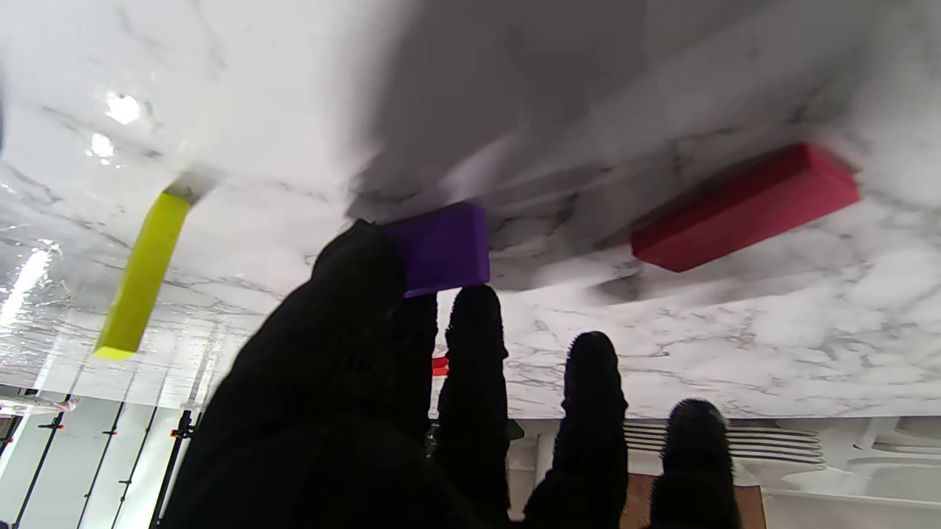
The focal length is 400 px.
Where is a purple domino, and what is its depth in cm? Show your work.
Pixel: (439, 237)
Edge pixels: (430, 212), (452, 287)
Span in pixels = sqrt((452 - 430)^2 + (287 - 212)^2) = 78 px
True span ≈ 2.0 cm
Depth = focal length * true span / span in pixels = 400 * 2.0 / 78 = 10.3 cm
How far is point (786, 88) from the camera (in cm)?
6.6
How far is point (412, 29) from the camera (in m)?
0.06
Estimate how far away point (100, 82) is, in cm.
7.5
